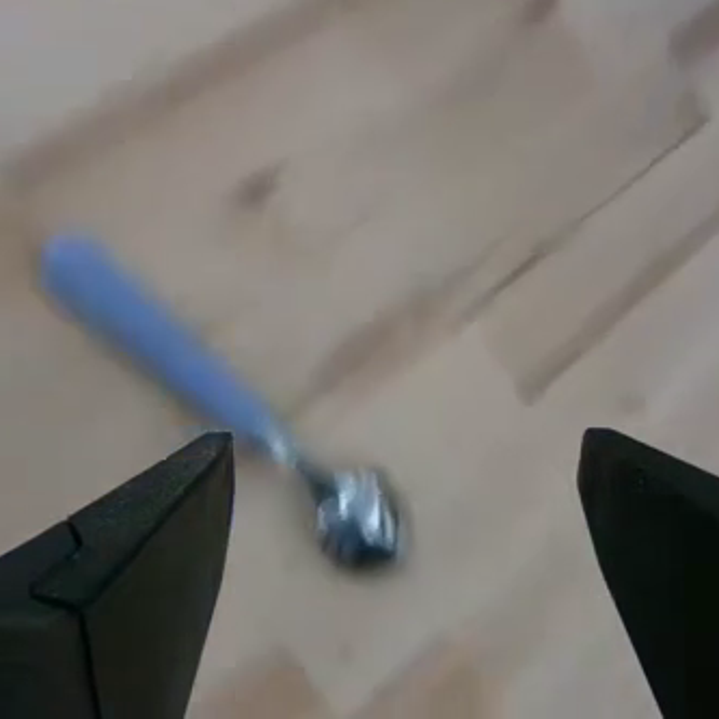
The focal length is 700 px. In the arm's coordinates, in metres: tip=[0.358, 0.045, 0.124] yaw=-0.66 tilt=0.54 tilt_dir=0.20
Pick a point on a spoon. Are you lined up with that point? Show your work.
Spoon: at (214, 394)
Where the gripper would land: (234, 414)
Error right in the image ~ -0.007 m
Error up in the image ~ 0.006 m
Image right, in the arm's axes = (cos(yaw), sin(yaw)) = (cos(-0.66), sin(-0.66)) = (0.790, -0.613)
Image up, in the arm's axes = (-sin(yaw), cos(yaw)) = (0.613, 0.790)
Move = error right * image right + error up * image up = -0.007 * (0.790, -0.613) + 0.006 * (0.613, 0.790) = (-0.002, 0.009) m
Target = tip + move = (0.358, 0.045) + (-0.002, 0.009) = (0.356, 0.054) m
Length of the move = sqrt((-0.002)**2 + 0.009**2) = 0.009 m
Lined up (within 0.02 m)? 0.009 < 0.02, so yes
